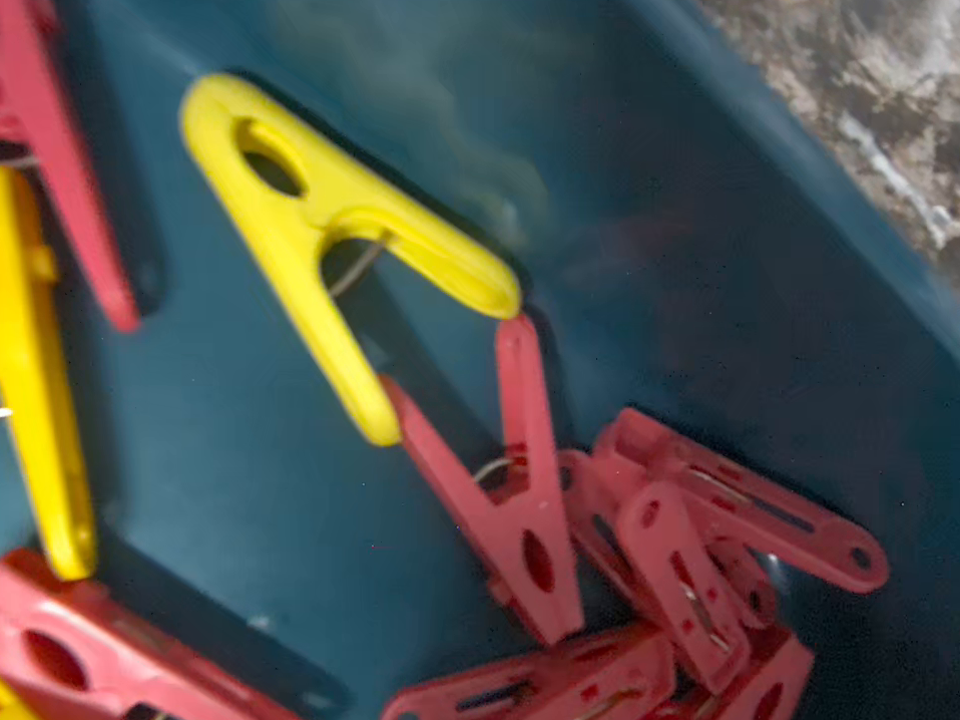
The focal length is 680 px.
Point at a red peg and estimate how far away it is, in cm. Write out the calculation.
Pixel: (746, 507)
Edges: (598, 437), (881, 584)
Size in the image = sqrt((881 - 598)**2 + (584 - 437)**2) = 319 px
True size ~ 5.9 cm
Distance from the camera = focal length * true size / size in the image = 680 * 5.9 / 319 = 12.6 cm
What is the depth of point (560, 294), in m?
0.124
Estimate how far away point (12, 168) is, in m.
0.095
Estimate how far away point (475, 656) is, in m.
0.130
